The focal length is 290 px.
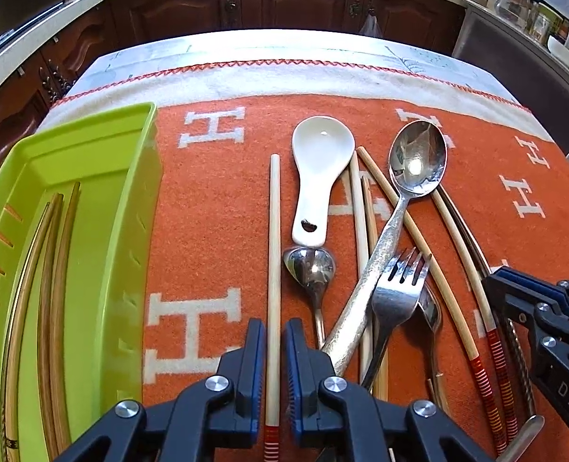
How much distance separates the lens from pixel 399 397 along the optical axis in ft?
0.36

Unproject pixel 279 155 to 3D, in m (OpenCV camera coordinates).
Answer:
(-0.003, -0.049, 0.182)

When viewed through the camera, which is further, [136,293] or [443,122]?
[443,122]

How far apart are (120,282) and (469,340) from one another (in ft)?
0.54

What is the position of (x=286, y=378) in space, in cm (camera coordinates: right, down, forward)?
(0.1, 6.3, 11.2)

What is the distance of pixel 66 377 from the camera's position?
0.325 ft

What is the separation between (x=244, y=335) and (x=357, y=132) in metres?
0.16

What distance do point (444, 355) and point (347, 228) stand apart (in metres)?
0.09

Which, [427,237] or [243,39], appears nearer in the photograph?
[427,237]

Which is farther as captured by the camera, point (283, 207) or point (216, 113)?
point (216, 113)

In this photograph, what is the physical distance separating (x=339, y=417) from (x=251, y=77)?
263 millimetres

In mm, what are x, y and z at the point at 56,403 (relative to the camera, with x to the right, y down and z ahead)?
(-113, 82, 90)

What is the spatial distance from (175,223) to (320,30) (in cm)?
84.9

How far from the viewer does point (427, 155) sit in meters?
0.17

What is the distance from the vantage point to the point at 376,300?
122 mm

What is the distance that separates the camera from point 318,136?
0.598 feet

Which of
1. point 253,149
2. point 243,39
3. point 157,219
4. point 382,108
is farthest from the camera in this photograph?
point 243,39

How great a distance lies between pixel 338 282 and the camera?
0.14 m

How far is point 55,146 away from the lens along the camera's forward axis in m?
0.14

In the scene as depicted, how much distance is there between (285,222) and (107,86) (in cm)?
25.4

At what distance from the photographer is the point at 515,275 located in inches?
4.98

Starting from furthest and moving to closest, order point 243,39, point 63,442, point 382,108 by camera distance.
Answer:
point 243,39 → point 382,108 → point 63,442

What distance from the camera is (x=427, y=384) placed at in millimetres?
112
